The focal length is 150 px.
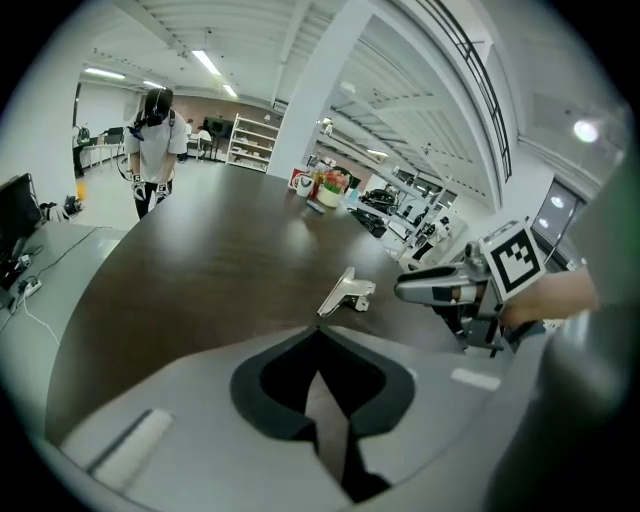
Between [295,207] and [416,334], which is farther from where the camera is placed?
[295,207]

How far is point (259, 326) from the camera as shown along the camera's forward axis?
184 millimetres

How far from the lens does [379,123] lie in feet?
3.446

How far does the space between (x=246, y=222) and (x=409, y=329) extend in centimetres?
46.1

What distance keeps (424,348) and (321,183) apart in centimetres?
79.1

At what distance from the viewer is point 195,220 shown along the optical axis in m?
0.284

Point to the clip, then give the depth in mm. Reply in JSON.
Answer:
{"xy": [345, 293], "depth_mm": 274}

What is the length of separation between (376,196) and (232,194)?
1.506 metres

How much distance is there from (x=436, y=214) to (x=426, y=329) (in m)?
5.327

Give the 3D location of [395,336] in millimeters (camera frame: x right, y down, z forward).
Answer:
(156, 159, 256)

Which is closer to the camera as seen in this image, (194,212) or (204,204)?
(194,212)

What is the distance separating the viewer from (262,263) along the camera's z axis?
0.275 metres

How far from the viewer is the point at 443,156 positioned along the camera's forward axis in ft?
8.148

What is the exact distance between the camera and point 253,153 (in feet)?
13.398

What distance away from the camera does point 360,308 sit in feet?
0.889

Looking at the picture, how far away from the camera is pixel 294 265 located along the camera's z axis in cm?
30.6

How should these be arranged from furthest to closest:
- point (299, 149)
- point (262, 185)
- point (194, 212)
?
point (299, 149) > point (262, 185) > point (194, 212)

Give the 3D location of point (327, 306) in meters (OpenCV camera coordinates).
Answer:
(0.020, 0.086, 0.247)
